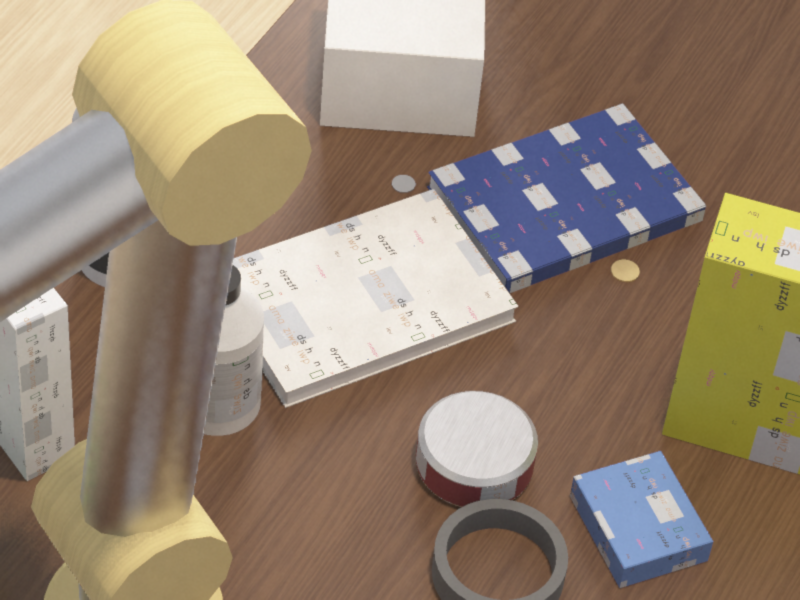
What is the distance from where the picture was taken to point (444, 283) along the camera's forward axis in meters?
1.87

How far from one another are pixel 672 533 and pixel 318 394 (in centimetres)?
28.0

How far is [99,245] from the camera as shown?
1.32m

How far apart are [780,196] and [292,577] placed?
53.7 cm

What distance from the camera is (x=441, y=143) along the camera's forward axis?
78.22 inches

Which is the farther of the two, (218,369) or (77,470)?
(218,369)

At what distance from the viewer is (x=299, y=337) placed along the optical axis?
71.73 inches

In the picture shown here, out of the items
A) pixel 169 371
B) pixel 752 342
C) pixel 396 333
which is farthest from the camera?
pixel 396 333

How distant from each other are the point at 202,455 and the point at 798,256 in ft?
1.46

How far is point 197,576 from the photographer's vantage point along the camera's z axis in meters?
1.56

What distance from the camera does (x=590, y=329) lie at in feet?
6.13

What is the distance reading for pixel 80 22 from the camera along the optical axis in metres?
3.21

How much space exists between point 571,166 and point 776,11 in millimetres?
284

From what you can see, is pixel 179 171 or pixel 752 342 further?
pixel 752 342

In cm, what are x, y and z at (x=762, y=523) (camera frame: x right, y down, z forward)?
(25.8, 15.9, 176.3)

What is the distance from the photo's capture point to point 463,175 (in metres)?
1.94

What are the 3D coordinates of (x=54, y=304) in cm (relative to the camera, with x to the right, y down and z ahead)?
(-22.7, 0.3, 163.2)
